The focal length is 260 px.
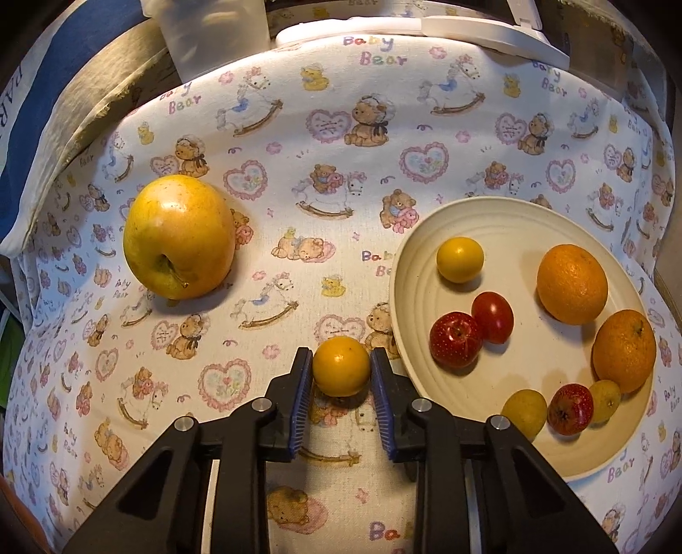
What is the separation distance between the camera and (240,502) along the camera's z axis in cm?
3.8

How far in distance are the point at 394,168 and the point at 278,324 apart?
0.132 metres

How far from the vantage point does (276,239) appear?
0.660ft

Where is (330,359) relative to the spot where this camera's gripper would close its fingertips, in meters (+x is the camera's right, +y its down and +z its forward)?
(-0.006, -0.007, -0.025)

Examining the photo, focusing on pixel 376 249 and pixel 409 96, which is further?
pixel 376 249

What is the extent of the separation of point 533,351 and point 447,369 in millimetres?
54

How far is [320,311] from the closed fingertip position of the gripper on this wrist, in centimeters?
3.9

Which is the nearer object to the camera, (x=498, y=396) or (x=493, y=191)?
(x=498, y=396)

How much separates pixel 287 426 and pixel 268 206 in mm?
167

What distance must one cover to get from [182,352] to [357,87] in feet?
0.669

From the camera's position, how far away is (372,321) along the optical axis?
149 millimetres

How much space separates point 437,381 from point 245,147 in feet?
0.610

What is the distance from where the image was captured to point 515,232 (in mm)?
166

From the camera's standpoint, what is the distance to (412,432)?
0.214ft

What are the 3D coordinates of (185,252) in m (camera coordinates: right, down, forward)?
(-0.094, -0.021, 0.137)

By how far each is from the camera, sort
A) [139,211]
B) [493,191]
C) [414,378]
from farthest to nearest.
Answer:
[493,191] > [139,211] > [414,378]

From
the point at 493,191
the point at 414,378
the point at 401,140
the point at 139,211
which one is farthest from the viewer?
the point at 493,191

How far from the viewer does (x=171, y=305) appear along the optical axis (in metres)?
0.178

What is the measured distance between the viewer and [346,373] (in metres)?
0.103

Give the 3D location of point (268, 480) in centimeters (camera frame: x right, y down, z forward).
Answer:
(-3.5, 9.3, 9.7)

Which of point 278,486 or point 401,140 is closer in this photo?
point 278,486

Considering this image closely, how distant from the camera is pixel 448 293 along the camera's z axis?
148mm

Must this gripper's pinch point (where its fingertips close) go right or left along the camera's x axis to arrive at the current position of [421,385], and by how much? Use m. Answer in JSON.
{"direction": "right", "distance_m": 0.030}

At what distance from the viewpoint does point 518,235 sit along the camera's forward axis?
16.5cm

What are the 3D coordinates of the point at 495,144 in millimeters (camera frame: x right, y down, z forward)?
(112, -104, 145)

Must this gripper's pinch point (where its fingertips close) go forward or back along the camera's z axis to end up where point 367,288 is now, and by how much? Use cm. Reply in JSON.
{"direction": "forward", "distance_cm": 3.6}

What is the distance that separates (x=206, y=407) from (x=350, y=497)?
3.60 inches
